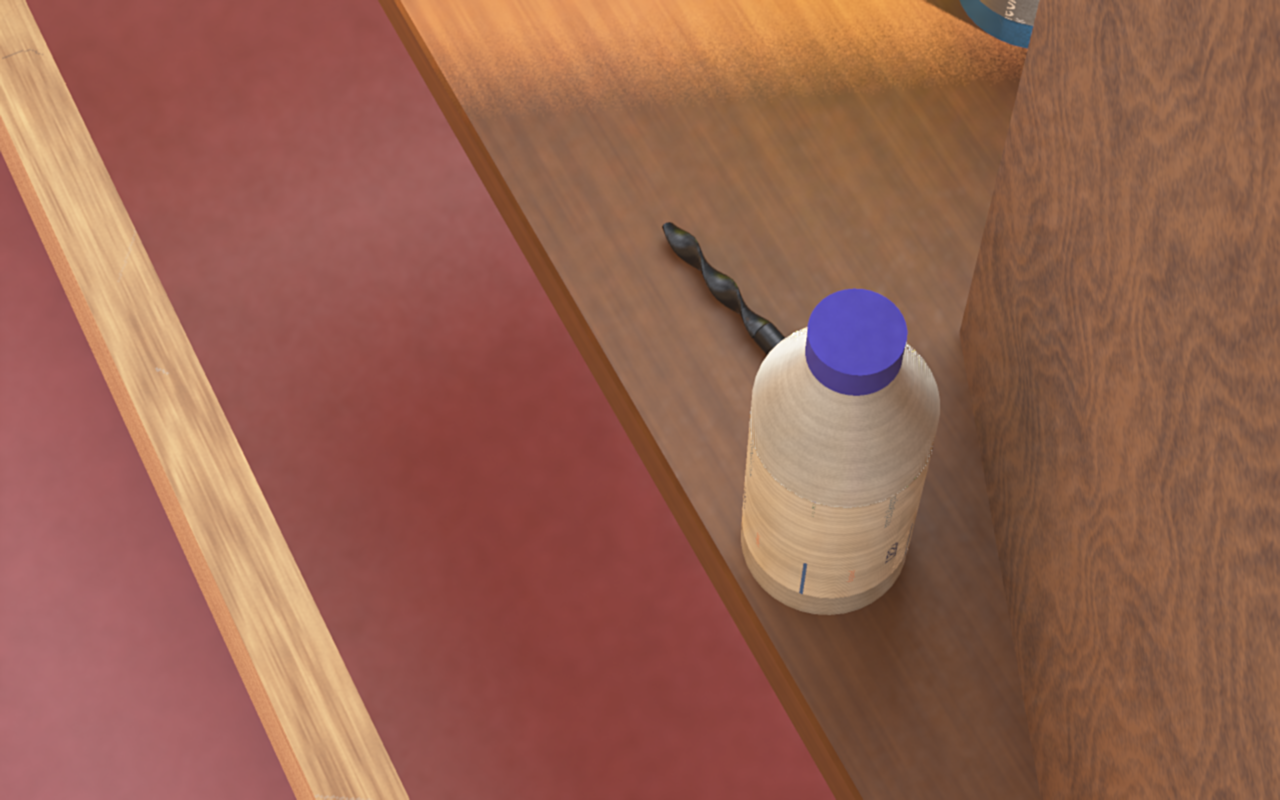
What is the distance between the camera and the bottle at [837, 456], in centimeters?
approx. 70 centimeters
What is the distance between the camera and point [1240, 234], in centimeters?
approx. 50 centimeters
What is the distance between the camera and point [1113, 589], in centimeters?
approx. 64 centimeters
What is the distance between the camera and point [882, 418], in centimeters?
approx. 69 centimeters
